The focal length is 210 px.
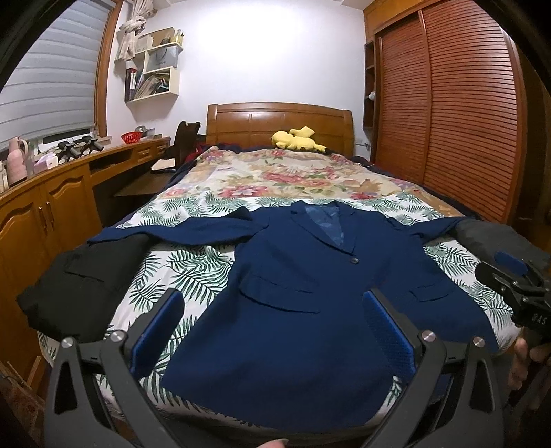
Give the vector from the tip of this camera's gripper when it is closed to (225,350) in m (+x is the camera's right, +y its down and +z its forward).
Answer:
(-0.059, 0.112, 0.090)

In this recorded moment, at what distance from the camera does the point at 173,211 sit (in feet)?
2.16

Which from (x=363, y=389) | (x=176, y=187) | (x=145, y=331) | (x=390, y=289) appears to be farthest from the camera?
(x=176, y=187)

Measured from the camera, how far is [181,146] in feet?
4.16

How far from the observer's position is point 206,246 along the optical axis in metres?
0.46

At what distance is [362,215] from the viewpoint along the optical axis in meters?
0.67

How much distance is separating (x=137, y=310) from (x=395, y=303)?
0.43 m

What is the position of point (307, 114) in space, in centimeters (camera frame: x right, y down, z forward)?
(32.6, -113.2, 186.7)

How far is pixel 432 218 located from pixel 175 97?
2.37 meters

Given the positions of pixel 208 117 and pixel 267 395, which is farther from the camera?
pixel 208 117

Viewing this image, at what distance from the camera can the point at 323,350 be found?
0.23m

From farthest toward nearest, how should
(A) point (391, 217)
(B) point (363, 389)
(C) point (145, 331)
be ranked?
(A) point (391, 217) > (B) point (363, 389) > (C) point (145, 331)

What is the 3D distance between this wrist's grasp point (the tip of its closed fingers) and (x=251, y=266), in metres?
0.24

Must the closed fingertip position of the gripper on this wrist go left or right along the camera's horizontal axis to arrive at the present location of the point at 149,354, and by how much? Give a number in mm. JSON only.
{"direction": "left", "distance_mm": 52}

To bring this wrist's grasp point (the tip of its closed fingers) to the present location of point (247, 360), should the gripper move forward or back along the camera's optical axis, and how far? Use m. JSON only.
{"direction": "forward", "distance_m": 0.083}

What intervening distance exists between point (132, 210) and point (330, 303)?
4.659 ft

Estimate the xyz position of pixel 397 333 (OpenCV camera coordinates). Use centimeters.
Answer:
(5.1, 4.3, 6.9)

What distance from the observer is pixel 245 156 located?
159.1 centimetres

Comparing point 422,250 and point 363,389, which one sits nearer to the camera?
point 363,389

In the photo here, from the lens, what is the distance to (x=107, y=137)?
1.30 metres

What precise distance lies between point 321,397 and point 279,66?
2381 mm

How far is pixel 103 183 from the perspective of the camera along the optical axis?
1.01 m

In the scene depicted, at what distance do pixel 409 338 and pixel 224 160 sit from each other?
5.415 ft

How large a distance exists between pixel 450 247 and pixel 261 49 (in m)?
2.29

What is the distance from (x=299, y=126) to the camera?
188.3cm

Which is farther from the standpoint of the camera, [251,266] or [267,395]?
[251,266]

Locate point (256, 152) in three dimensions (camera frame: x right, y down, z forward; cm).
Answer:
(-14.9, -63.8, 167.3)
